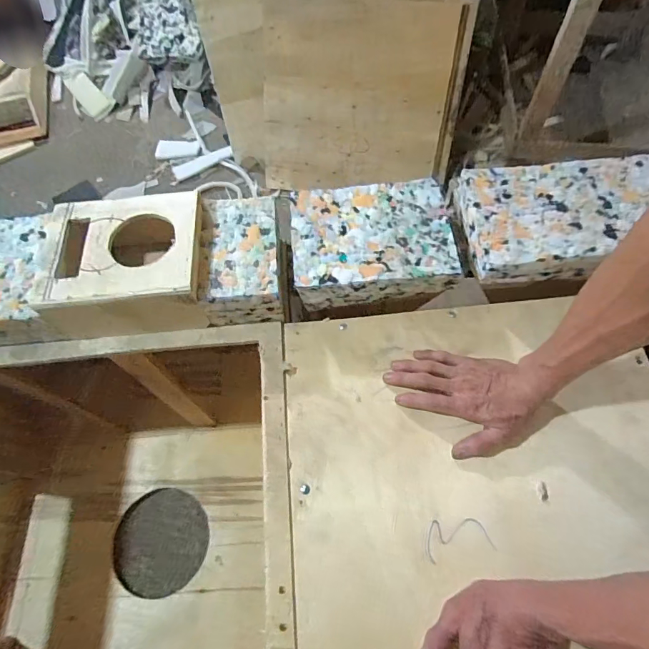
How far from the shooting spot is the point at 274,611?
439mm

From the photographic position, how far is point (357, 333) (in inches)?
23.25

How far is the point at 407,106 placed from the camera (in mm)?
1141

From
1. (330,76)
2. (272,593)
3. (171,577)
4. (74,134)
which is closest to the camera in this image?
(272,593)

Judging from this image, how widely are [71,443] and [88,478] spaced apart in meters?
0.091

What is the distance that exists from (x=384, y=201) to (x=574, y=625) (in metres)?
0.510

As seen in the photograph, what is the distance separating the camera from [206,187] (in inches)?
54.93

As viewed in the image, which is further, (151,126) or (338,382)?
(151,126)

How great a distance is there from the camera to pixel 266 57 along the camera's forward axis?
120.7 centimetres

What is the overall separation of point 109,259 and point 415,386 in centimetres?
42.7

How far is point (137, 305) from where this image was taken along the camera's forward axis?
53.3 cm

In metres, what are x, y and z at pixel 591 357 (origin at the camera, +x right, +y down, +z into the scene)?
(0.261, 0.033, 0.404)

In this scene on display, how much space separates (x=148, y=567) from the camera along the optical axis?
869 millimetres

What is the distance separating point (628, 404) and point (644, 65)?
1.408 m

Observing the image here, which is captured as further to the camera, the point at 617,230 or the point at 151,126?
the point at 151,126

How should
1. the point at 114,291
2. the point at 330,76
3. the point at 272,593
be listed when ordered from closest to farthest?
the point at 272,593 < the point at 114,291 < the point at 330,76

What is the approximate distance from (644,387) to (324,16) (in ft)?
3.912

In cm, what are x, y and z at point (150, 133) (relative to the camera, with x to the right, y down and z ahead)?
(-68.4, -75.1, 161.9)

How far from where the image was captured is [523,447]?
19.66 inches

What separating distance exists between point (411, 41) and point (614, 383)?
98.2cm

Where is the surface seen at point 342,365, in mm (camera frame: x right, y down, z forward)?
(24, 57, 568)

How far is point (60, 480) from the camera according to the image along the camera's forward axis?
3.070 feet

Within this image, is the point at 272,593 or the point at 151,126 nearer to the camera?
the point at 272,593
